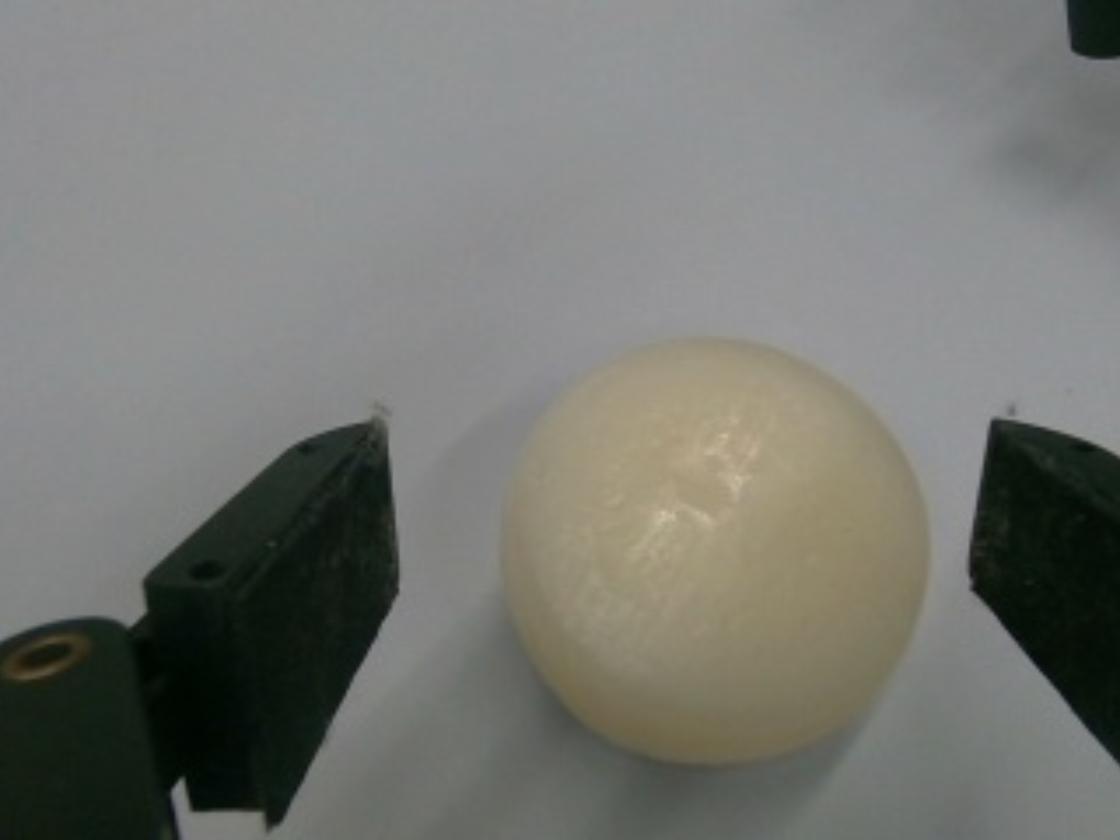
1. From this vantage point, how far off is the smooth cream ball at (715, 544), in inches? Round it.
Roughly 4 in.
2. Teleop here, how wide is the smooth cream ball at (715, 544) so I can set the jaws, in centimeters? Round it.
Roughly 6 cm.
